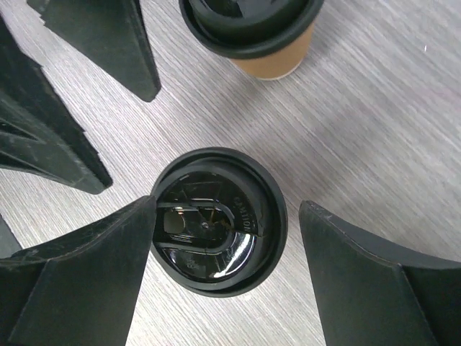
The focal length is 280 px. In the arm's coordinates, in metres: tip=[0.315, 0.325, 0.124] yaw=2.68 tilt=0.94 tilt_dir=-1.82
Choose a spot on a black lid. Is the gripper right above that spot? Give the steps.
Black lid: at (215, 220)
Going straight down, the gripper lands at: (227, 206)
Offset right in the image ≈ -0.007 m
Offset up in the image ≈ -0.008 m
Image right, in the arm's axes = (cos(yaw), sin(yaw)) = (cos(2.68), sin(2.68)) = (-0.895, 0.445)
Image up, in the arm's axes = (-sin(yaw), cos(yaw)) = (-0.445, -0.895)
Move = offset right × image right + offset up × image up = -0.007 × (-0.895, 0.445) + (-0.008) × (-0.445, -0.895) = (0.010, 0.004) m
Target = tip + move = (0.315, 0.325) + (0.010, 0.004) = (0.325, 0.329) m
Length of the move = √(0.010² + 0.004²) = 0.011 m
Lined up (within 0.02 m)? 0.011 < 0.02, so yes
